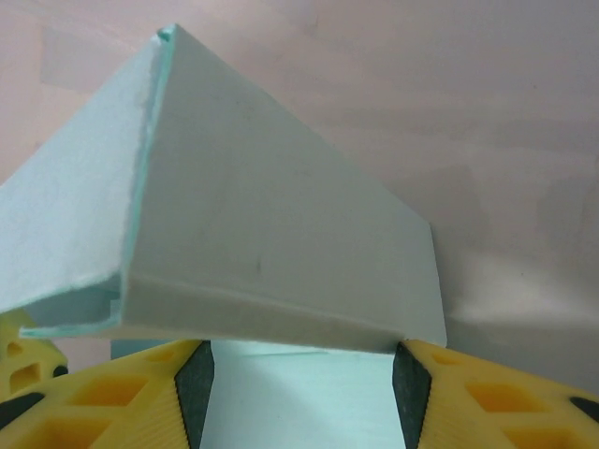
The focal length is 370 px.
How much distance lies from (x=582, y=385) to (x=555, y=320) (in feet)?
0.06

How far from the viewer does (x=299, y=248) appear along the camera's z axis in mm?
71

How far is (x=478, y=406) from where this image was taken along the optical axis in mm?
60

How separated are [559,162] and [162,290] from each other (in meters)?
0.11

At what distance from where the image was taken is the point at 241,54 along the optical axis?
177 mm

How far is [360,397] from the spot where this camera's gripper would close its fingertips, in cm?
6.2

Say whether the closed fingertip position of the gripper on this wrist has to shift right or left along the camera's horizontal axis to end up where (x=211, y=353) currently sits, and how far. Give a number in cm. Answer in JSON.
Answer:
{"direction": "left", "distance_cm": 2.4}

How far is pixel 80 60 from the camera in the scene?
0.28 metres

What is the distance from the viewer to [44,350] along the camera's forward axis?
135mm

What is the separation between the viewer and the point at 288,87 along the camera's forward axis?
160 mm

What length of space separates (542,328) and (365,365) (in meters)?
0.06

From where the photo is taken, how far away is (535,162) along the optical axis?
0.349ft

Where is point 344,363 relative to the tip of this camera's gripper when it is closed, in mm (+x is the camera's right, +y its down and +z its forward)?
(17, 21, 51)

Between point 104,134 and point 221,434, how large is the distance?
0.18m

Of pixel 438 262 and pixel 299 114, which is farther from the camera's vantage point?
pixel 299 114

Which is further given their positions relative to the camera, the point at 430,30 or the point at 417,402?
the point at 430,30

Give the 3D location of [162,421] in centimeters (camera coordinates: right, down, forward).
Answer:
(-2.4, 3.5, 6.4)

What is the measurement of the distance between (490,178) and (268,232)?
8.3 cm

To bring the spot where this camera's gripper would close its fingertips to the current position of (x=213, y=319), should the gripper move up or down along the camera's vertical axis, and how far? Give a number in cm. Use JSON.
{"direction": "up", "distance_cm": 1.9}

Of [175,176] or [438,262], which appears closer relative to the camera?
[175,176]

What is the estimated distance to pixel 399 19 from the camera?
5.09 inches

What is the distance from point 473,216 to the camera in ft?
0.38

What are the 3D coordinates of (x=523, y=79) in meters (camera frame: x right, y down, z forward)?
(0.067, -0.043, 0.107)

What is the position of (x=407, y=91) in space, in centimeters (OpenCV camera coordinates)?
(3.9, -4.7, 12.9)

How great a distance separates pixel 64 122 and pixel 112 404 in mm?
303

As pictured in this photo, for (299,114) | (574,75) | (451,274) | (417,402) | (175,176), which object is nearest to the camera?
(175,176)

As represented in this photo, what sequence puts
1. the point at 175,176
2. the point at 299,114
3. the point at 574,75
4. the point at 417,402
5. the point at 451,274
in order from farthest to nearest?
1. the point at 299,114
2. the point at 451,274
3. the point at 574,75
4. the point at 417,402
5. the point at 175,176
